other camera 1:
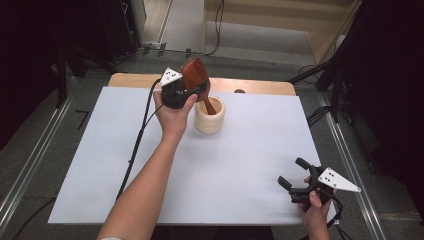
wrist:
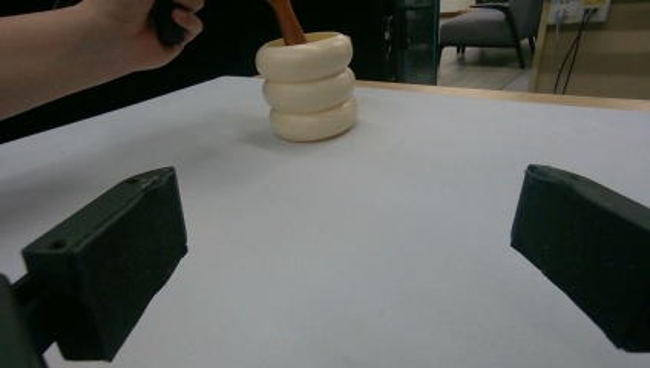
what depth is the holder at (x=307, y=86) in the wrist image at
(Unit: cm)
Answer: 33.2 cm.
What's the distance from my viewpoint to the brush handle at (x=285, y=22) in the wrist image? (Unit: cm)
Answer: 34.8 cm.
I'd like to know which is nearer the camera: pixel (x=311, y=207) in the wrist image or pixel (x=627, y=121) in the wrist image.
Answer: Pixel (x=311, y=207) in the wrist image.
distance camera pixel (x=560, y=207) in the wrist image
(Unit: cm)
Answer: 7.4 cm.
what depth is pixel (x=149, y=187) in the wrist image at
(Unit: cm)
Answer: 7.8 cm.
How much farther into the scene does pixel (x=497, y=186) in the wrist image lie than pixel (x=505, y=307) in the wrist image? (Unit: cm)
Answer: 8.7 cm.
